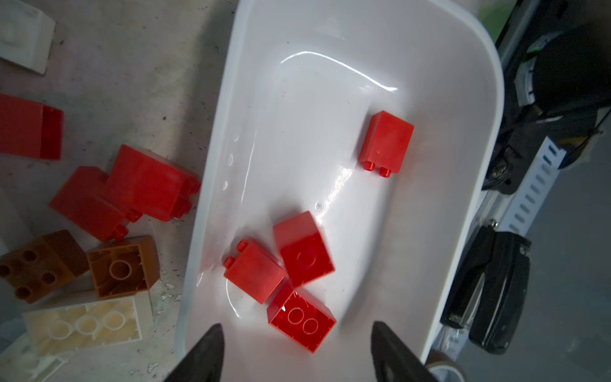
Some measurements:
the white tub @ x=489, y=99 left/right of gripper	right
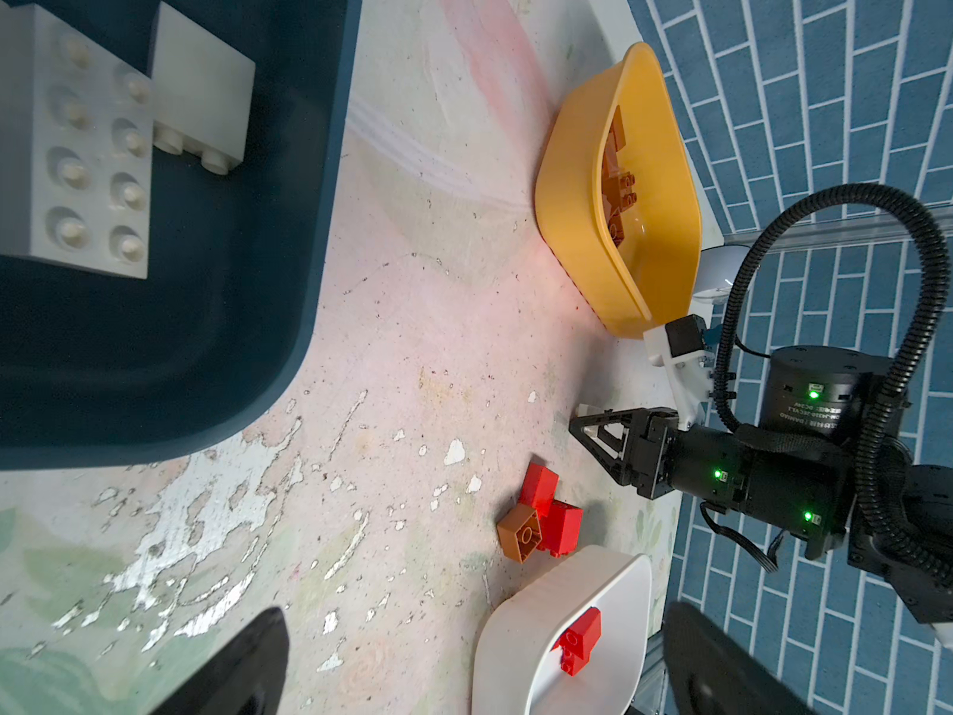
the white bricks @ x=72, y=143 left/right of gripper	left
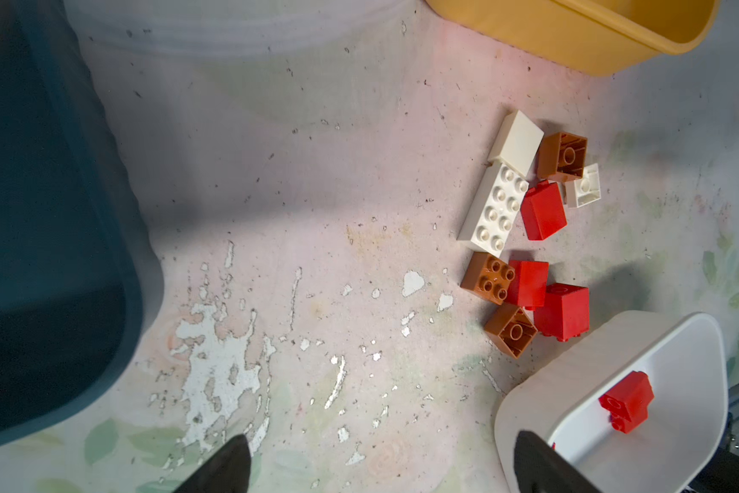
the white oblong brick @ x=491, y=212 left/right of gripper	right
